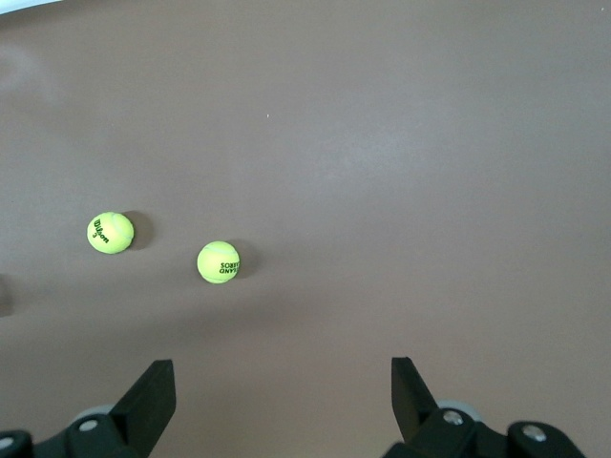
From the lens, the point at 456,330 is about 65.2 centimetres away.
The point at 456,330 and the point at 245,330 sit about 37.4 centimetres from each other.
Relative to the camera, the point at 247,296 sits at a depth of 64.9 centimetres.
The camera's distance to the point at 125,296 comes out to 65.0 centimetres.
